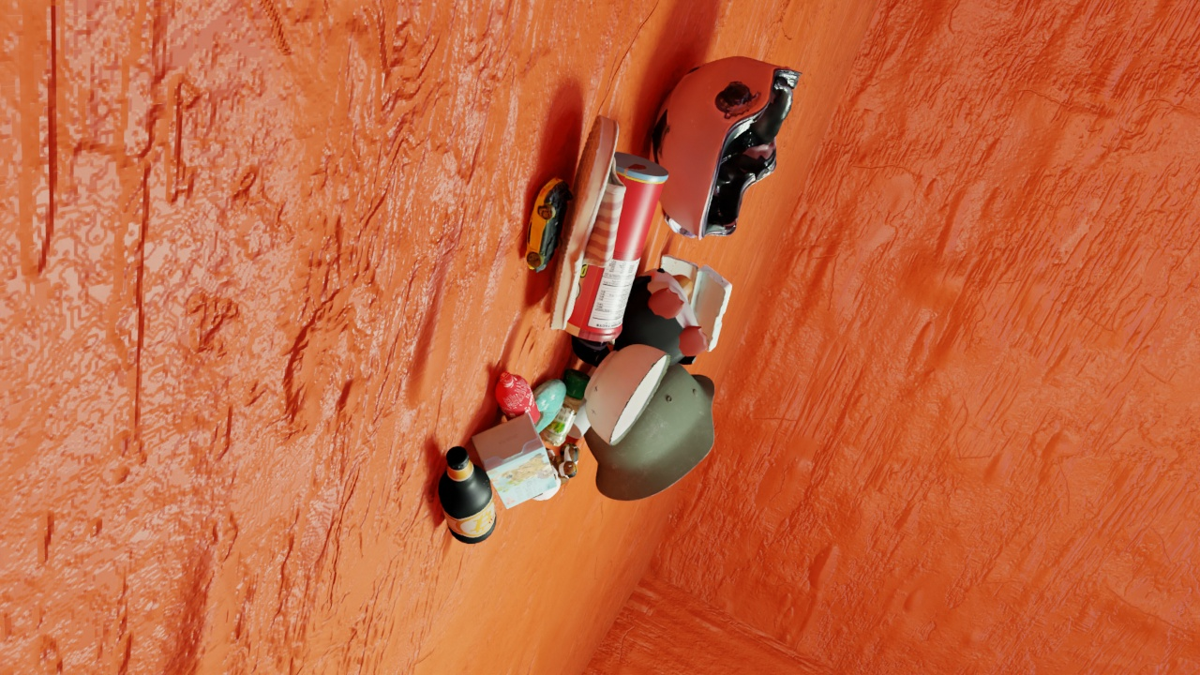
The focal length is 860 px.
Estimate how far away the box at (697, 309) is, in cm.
154.4
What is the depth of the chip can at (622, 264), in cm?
103.3
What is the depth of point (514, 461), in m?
1.042
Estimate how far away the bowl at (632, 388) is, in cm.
122.2
